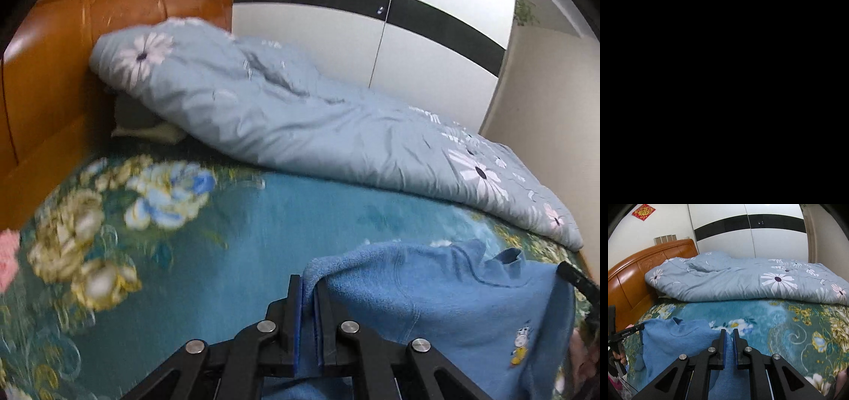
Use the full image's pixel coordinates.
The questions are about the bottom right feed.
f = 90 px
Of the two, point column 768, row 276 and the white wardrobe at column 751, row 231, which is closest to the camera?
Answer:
point column 768, row 276
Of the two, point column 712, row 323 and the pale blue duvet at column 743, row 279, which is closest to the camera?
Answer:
point column 712, row 323
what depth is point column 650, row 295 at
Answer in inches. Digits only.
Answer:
27.0
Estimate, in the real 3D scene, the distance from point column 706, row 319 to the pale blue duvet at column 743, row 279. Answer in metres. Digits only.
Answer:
0.306
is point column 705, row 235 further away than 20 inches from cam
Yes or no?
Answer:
yes
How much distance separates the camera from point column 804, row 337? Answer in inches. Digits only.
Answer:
8.7
